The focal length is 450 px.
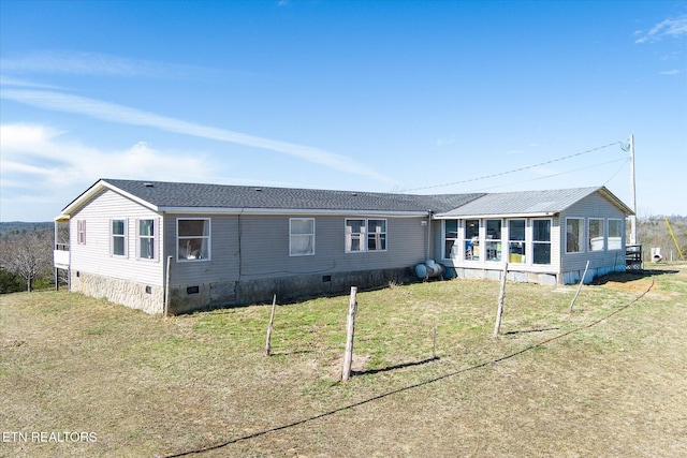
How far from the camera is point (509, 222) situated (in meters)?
17.8

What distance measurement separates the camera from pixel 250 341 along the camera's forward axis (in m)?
9.77

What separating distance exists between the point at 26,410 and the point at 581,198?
57.2 ft

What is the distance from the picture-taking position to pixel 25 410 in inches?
259

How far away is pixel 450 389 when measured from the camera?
6.99 meters

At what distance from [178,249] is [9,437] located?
299 inches

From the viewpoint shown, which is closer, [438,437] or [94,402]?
[438,437]

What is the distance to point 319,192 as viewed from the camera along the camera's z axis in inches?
778

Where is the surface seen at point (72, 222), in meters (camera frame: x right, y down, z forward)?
(-11.37, -0.27, 18.83)

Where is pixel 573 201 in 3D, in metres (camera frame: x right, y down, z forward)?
(8.59, -1.04, 16.73)

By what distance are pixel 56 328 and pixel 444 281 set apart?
44.8 feet

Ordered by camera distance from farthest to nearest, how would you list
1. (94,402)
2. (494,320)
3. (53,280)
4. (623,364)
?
(53,280) > (494,320) > (623,364) > (94,402)

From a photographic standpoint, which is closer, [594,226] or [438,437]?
[438,437]

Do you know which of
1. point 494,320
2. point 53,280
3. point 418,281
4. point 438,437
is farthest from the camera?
point 53,280

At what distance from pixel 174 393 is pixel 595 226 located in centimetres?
1743

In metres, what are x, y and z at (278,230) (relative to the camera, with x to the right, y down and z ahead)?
(-2.20, 0.04, 15.18)

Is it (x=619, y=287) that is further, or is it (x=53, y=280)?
(x=53, y=280)

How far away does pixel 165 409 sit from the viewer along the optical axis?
647cm

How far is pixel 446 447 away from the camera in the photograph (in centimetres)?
531

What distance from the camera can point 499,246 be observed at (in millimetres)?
18203

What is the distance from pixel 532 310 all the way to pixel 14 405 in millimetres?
11727

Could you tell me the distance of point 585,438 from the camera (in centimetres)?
556

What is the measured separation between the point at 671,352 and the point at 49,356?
1258 centimetres
